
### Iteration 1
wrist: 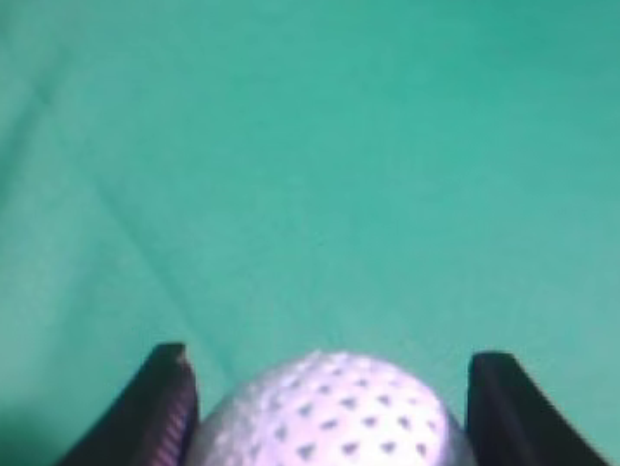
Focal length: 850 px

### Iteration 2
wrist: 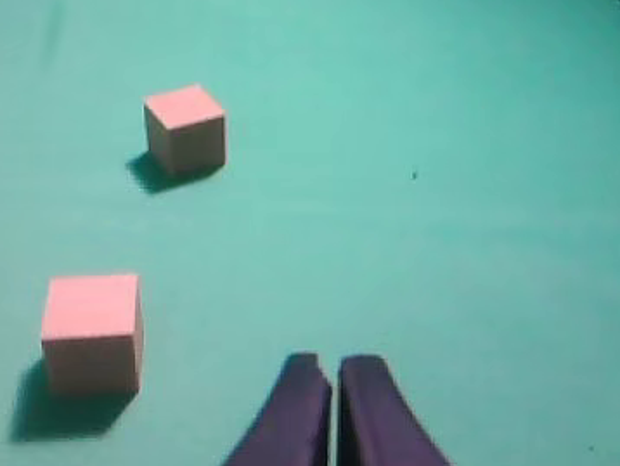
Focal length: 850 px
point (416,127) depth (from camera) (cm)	43.0
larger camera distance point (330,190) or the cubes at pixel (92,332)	point (330,190)
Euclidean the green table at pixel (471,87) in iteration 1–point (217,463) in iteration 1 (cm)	24.5
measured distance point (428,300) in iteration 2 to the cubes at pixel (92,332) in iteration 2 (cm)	13.4
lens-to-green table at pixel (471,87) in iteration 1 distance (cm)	32.0
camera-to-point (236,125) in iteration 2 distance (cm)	42.6
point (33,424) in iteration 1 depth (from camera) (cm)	23.8
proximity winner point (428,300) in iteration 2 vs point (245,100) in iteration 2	point (428,300) in iteration 2
